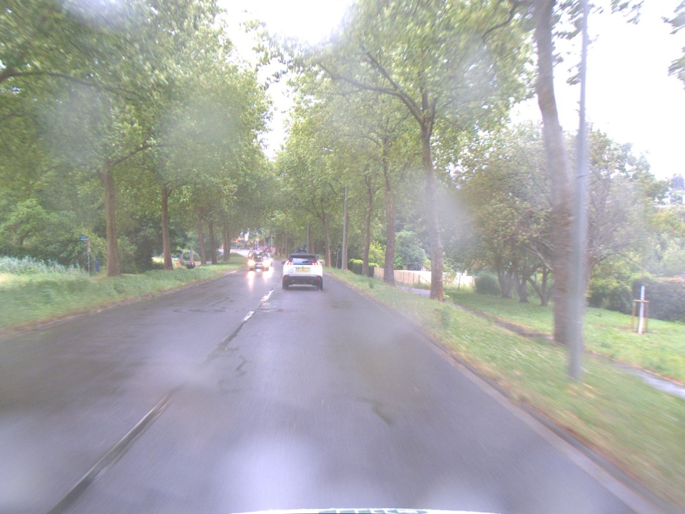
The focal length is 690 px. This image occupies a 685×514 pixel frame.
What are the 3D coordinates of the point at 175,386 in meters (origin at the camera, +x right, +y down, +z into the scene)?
(-1.94, 1.44, 8.03)

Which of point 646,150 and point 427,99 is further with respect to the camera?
point 646,150

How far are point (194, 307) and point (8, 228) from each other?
42872mm

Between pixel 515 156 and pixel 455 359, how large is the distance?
27658mm

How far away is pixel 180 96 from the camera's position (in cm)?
2096

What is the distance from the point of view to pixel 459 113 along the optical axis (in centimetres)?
2502

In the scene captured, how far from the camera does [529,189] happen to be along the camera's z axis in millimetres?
39259

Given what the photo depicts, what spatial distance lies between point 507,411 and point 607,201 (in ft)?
114

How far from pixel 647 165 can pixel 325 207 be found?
1198 inches

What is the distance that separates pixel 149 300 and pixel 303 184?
54.3m

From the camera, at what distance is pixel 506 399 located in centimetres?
764

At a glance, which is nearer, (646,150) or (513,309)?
(513,309)

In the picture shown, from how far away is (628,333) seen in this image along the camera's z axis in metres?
28.2

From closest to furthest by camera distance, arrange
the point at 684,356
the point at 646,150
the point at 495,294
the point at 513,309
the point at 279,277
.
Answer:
1. the point at 684,356
2. the point at 279,277
3. the point at 513,309
4. the point at 495,294
5. the point at 646,150

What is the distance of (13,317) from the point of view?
13.3 metres

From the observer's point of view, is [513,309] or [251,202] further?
[251,202]

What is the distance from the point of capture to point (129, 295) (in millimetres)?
21380

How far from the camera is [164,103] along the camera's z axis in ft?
65.9

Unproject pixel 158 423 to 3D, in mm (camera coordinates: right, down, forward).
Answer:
(-1659, 1428, 6224)

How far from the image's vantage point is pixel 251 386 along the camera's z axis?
8.04 meters

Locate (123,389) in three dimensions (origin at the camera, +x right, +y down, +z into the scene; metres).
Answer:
(-2.44, 1.41, 7.71)

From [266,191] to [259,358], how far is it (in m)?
58.3

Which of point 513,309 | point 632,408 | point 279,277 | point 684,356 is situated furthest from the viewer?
point 513,309
